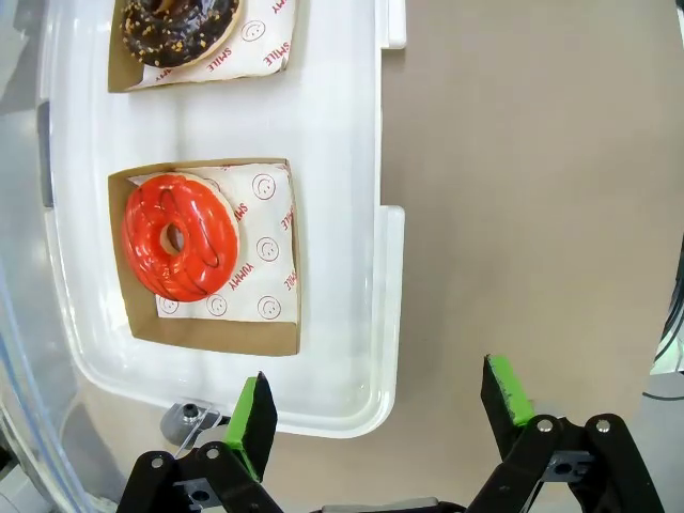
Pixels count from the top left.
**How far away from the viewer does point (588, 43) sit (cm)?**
It's roughly 20.6 cm from the lens.

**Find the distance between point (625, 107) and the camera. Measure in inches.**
8.4 in, roughly.

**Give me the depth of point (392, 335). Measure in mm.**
Depth: 253 mm.

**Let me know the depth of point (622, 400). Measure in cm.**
27.6 cm, roughly.

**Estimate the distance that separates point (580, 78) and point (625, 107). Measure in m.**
I get 0.043 m.

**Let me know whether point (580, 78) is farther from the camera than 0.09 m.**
yep

